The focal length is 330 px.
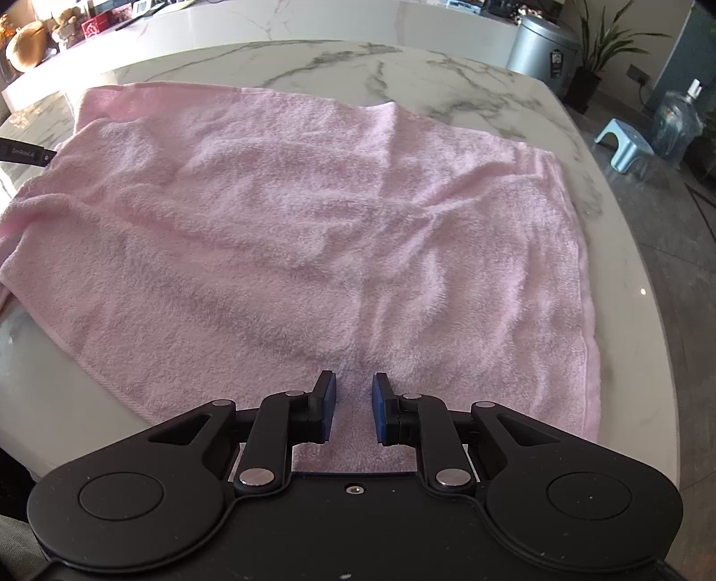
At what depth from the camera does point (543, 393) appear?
0.575 ft

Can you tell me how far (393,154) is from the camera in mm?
259

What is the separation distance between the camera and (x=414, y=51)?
38.3cm

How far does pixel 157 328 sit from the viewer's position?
179 mm

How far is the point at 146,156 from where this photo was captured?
226 mm

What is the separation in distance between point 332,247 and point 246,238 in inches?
2.25

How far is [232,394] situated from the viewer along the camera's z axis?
0.166 m

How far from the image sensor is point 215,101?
0.286 meters

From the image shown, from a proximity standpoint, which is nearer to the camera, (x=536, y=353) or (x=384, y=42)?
(x=536, y=353)

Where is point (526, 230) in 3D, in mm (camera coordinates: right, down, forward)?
(132, -54, 232)

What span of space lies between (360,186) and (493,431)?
8.09 inches

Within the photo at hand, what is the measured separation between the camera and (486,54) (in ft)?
3.498

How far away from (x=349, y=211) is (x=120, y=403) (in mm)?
196

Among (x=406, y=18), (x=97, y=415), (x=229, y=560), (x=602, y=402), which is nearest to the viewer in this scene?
(x=229, y=560)

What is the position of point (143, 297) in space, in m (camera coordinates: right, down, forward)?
(-0.139, -0.002, 0.187)

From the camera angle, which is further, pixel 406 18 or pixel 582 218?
pixel 406 18

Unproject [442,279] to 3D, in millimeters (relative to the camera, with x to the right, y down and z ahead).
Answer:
(54, -13, 206)

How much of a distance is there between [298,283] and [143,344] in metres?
0.105

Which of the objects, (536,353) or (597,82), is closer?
(536,353)

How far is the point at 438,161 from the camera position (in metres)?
0.259

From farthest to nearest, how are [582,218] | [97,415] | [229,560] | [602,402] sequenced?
[582,218] > [602,402] > [97,415] > [229,560]

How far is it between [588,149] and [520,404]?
13.46 inches

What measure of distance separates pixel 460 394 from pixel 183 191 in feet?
0.784
